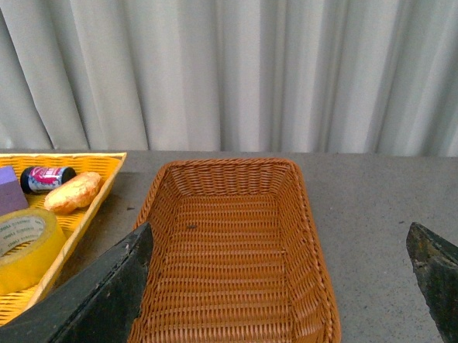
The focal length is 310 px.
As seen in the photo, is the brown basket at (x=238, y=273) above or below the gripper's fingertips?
below
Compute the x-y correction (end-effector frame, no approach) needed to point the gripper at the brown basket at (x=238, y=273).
left by 0.022 metres, down by 0.258 metres
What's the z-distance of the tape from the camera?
~0.379 metres
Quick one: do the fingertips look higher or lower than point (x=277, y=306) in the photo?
higher
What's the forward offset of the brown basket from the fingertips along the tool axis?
~0.198 metres
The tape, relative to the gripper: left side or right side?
left
